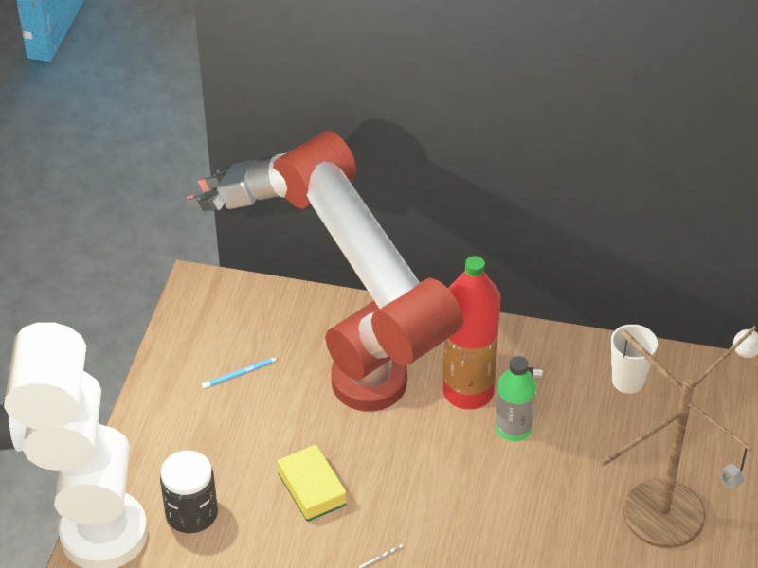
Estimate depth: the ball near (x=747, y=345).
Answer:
2.67 m
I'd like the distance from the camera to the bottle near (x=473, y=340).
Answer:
2.88 m
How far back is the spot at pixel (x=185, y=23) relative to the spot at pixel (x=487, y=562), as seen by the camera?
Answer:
1.93 m
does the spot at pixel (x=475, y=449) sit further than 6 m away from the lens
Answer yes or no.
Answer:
no
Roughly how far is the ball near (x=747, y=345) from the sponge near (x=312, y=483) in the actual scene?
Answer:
0.72 m
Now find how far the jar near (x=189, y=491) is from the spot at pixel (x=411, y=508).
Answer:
0.37 m
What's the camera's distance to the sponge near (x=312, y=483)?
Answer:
2.86 m
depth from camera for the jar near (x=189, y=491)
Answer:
2.76 m
